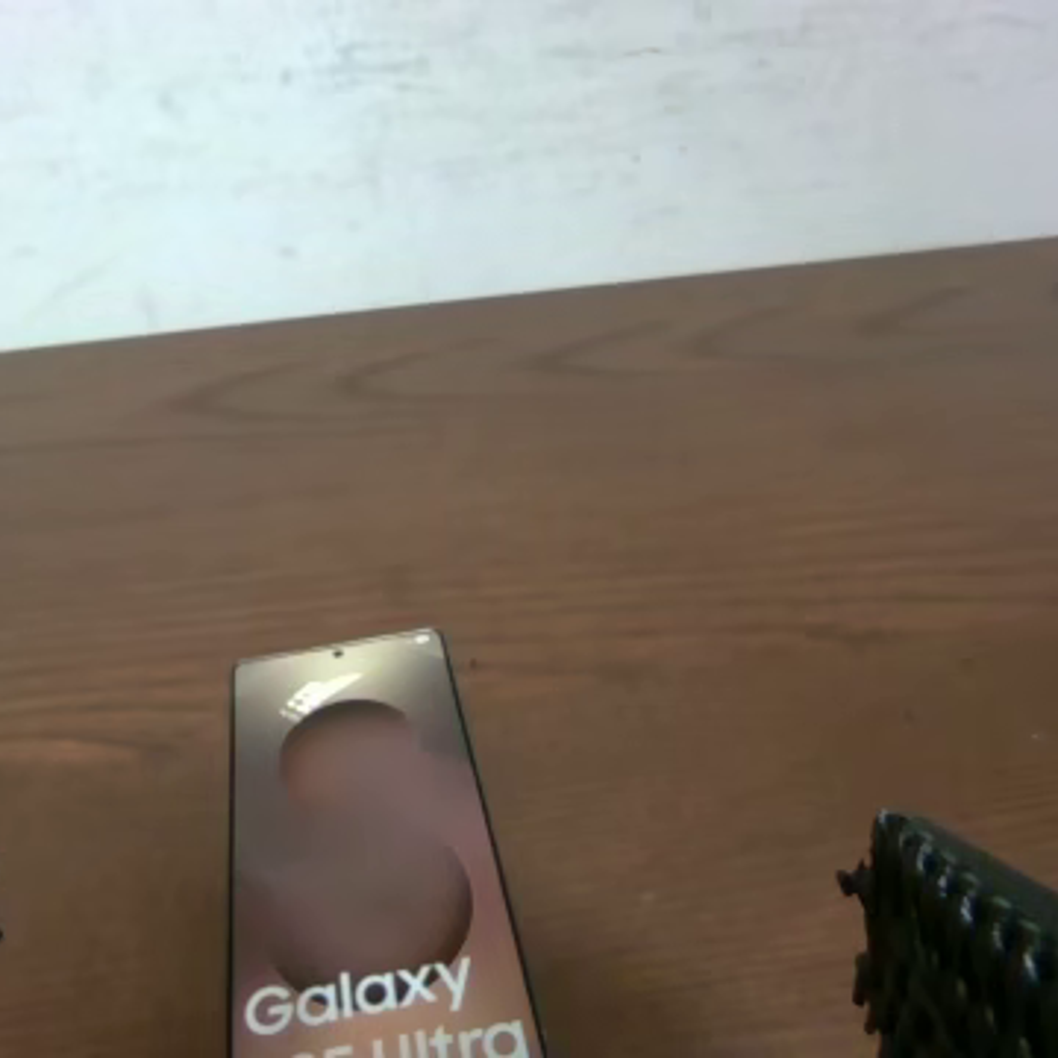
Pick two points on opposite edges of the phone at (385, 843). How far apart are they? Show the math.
Physical size ≈ 7.5 cm
Edge pixels: (233, 843), (492, 843)
Size in the image = 492 - 233 = 259 px
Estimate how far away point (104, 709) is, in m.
0.34
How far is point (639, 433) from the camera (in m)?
0.47
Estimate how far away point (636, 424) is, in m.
0.48
